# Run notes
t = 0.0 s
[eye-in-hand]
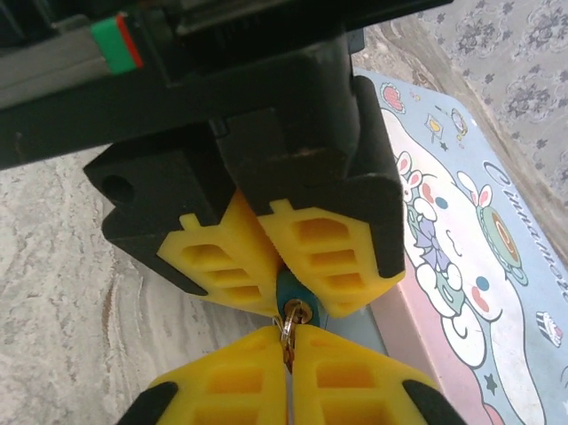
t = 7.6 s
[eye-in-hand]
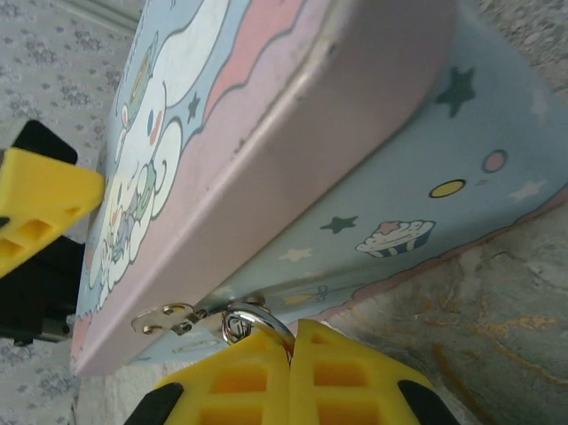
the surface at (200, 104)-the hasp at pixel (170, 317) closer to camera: surface at (200, 104)
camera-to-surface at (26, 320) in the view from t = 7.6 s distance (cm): 18.2
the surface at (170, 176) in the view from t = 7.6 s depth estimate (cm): 7.9
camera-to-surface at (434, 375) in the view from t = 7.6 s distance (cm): 9.2
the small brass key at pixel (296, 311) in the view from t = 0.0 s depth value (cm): 9.0
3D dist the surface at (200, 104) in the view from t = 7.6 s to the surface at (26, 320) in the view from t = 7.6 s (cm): 18.1
